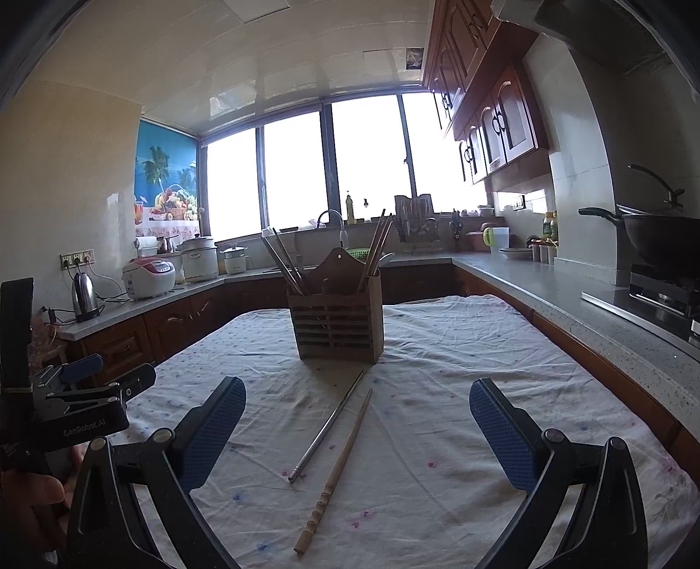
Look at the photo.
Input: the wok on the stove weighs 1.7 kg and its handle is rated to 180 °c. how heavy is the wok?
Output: the wok weighs 1.7 kg.
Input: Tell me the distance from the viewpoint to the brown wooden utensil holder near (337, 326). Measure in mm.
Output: 441
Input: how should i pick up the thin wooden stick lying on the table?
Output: grip it gently around the middle so it stays balanced and doesn't roll away.
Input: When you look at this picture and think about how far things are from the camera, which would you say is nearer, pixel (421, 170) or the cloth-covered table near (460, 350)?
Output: cloth-covered table near (460, 350)
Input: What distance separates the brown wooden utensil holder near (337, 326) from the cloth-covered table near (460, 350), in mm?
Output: 213
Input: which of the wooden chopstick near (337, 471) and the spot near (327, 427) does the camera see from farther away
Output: spot near (327, 427)
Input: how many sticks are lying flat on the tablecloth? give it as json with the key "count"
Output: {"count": 2}
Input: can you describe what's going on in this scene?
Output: it's a kitchen with bright windows at the back, wooden cabinets and counters running around the sides. in the middle there's a table covered with a patterned white cloth, holding a slatted utensil holder and some loose sticks. black gripper jaws with blue pads reach in from the bottom.
